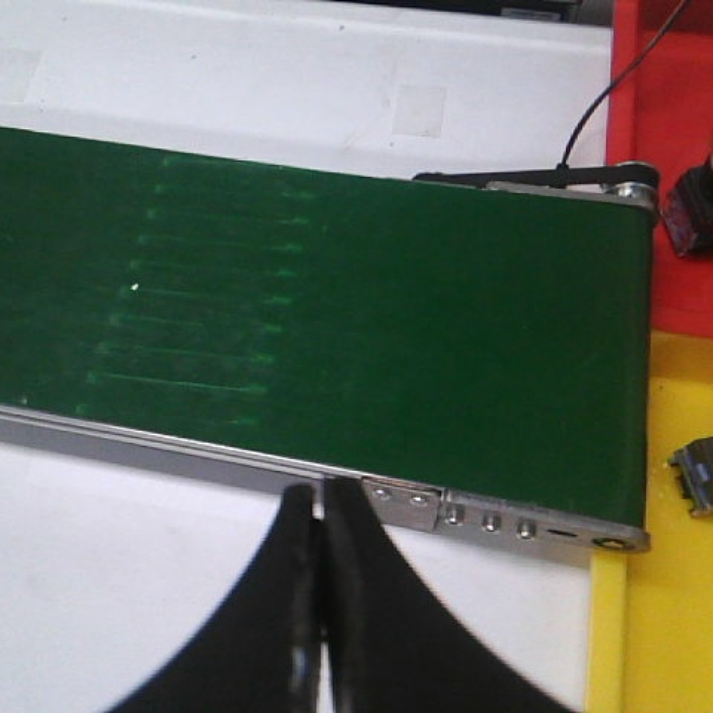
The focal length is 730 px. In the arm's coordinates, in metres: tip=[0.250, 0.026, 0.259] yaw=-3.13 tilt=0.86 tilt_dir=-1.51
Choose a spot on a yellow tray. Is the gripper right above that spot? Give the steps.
Yellow tray: at (692, 615)
Going straight down, the gripper lands at: (367, 670)
Offset right in the picture: about 0.146 m
Offset up in the picture: about 0.020 m
Picture right, in the arm's axes = (cos(yaw), sin(yaw)) = (cos(-3.13), sin(-3.13)) = (-1.000, -0.012)
Picture up, in the arm's axes = (-sin(yaw), cos(yaw)) = (0.012, -1.000)
Move = offset right * picture right + offset up * picture up = 0.146 * (-1.000, -0.012) + 0.020 * (0.012, -1.000) = (-0.146, -0.022) m
Goal = tip + move = (0.250, 0.026) + (-0.146, -0.022) = (0.104, 0.004) m
Distance to move = sqrt((-0.146)^2 + (-0.022)^2) = 0.148 m
Lined up (within 0.02 m)? 0.148 >= 0.02, so no
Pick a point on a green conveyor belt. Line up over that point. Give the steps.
Green conveyor belt: at (441, 334)
Going straight down, the gripper lands at: (367, 670)
Offset right in the picture: about 0.040 m
Offset up in the picture: about 0.128 m
Picture right, in the arm's axes = (cos(yaw), sin(yaw)) = (cos(-3.13), sin(-3.13)) = (-1.000, -0.012)
Picture up, in the arm's axes = (-sin(yaw), cos(yaw)) = (0.012, -1.000)
Move = offset right * picture right + offset up * picture up = 0.040 * (-1.000, -0.012) + 0.128 * (0.012, -1.000) = (-0.038, -0.128) m
Goal = tip + move = (0.250, 0.026) + (-0.038, -0.128) = (0.212, -0.102) m
Distance to move = sqrt((-0.038)^2 + (-0.128)^2) = 0.134 m
Lined up before the move (within 0.02 m)? 0.134 >= 0.02, so no
